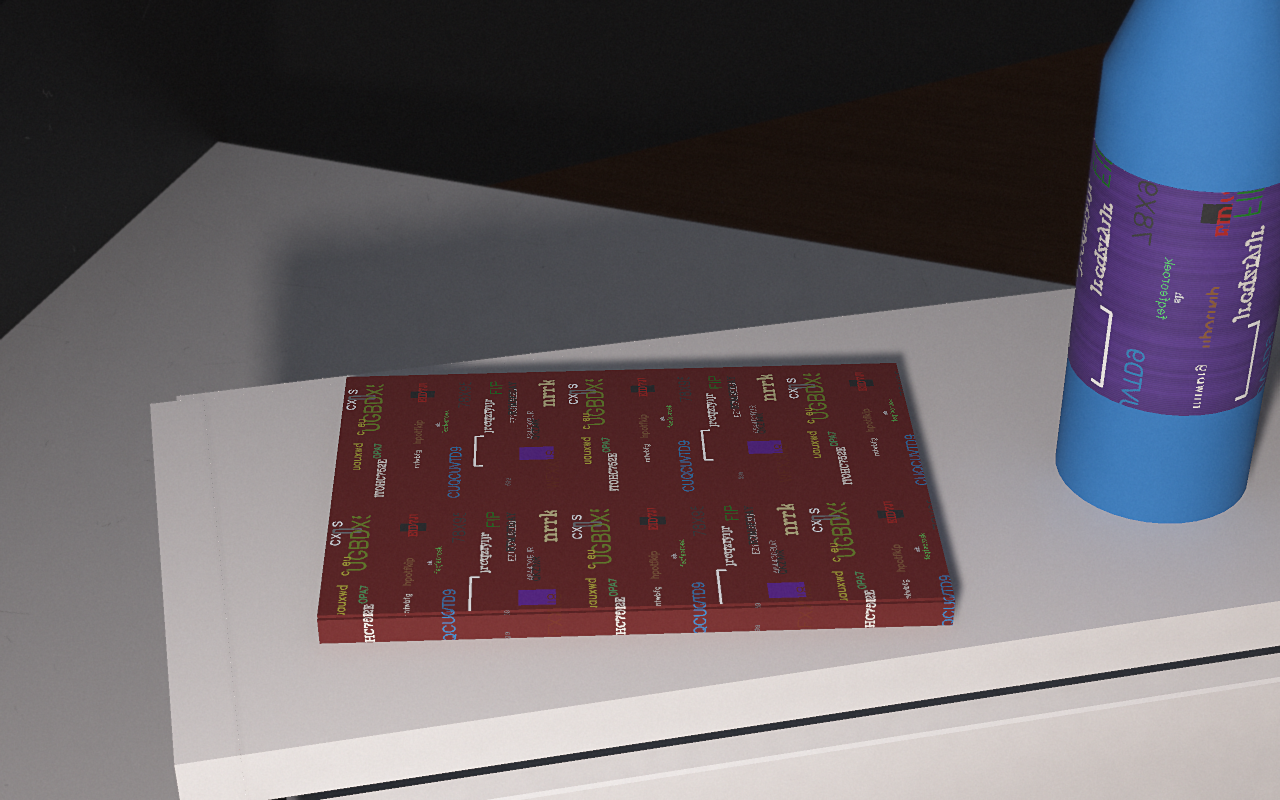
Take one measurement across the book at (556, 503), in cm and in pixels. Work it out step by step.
True size ≈ 18.2 cm
Opposite edges: (330, 510), (928, 493)
Apparent size = √((928 − 330)² + (510 − 493)²) = 598 px
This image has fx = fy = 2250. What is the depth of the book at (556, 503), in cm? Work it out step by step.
Distance from the camera = focal length × true size / apparent size = 2250 × 18.2 / 598 = 68.5 cm
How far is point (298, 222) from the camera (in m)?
1.438
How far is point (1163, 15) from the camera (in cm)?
61.3
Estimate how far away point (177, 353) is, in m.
1.309
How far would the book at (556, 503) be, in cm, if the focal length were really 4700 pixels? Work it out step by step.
Distance from the camera = focal length × true size / apparent size = 4700 × 18.2 / 598 = 143.0 cm
